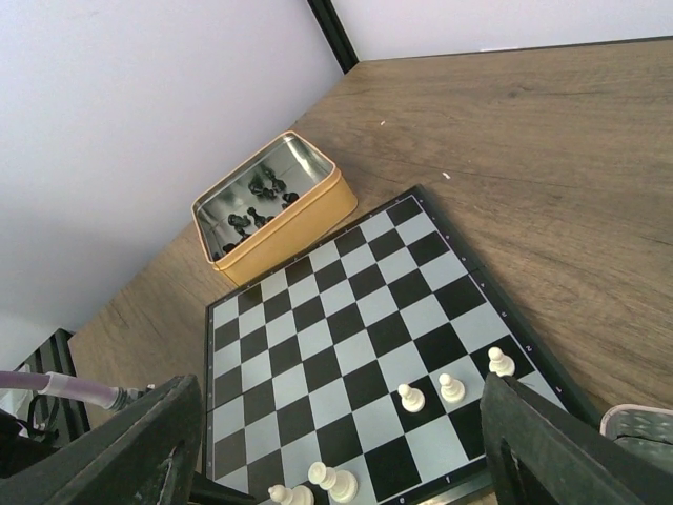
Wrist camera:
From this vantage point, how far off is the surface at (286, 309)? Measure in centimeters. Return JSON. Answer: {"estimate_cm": 40.6}
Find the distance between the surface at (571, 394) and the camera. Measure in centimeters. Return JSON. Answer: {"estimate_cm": 24.0}
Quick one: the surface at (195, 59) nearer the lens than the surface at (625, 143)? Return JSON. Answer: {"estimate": false}
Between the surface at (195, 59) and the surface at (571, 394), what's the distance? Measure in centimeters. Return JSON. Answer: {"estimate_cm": 70.0}
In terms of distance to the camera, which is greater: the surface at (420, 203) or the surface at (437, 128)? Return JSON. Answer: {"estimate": "surface at (437, 128)"}
